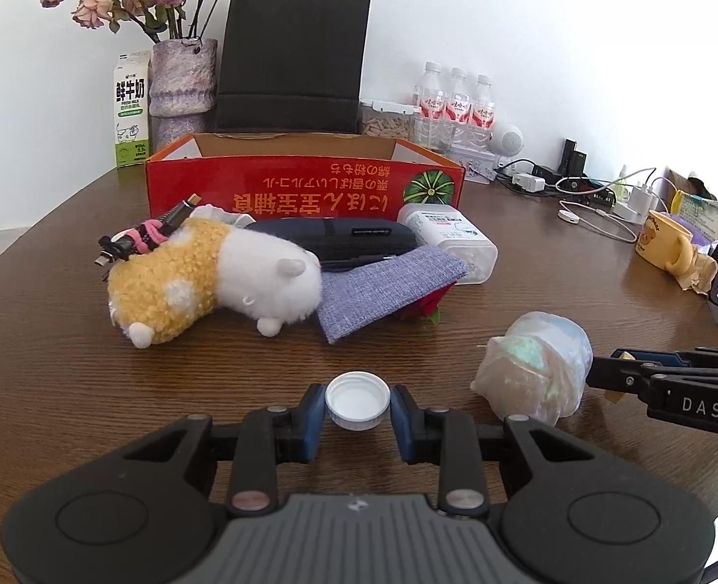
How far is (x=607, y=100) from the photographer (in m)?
0.72

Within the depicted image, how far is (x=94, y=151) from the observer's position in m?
0.64

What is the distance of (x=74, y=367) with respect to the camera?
0.574ft

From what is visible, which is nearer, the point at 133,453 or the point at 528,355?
the point at 133,453

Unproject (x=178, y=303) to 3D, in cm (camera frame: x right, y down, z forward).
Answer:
(-10.4, 0.6, 19.1)

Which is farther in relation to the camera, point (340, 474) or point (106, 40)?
point (106, 40)

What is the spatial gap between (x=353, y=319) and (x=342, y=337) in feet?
0.04

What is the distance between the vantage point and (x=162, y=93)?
0.51 meters

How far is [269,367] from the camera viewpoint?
0.673ft

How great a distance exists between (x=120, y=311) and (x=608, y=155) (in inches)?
44.68

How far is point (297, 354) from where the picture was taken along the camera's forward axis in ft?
0.71

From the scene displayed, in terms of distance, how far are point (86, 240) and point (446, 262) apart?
14.37 inches

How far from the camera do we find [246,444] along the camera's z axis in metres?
0.08

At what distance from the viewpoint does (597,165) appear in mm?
828

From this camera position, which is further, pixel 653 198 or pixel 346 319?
pixel 653 198

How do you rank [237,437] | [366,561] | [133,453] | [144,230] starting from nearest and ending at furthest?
[366,561] → [133,453] → [237,437] → [144,230]

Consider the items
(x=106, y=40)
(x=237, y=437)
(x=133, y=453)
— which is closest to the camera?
(x=133, y=453)

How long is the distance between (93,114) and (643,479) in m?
0.96

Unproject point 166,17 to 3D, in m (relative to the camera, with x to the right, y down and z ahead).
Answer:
(-0.342, -0.493, 0.445)

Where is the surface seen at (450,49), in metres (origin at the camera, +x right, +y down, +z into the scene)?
(0.197, -0.528, 0.651)

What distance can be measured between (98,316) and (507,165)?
81.6 cm

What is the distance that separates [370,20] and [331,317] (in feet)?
2.27

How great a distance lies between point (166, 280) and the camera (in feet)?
0.62
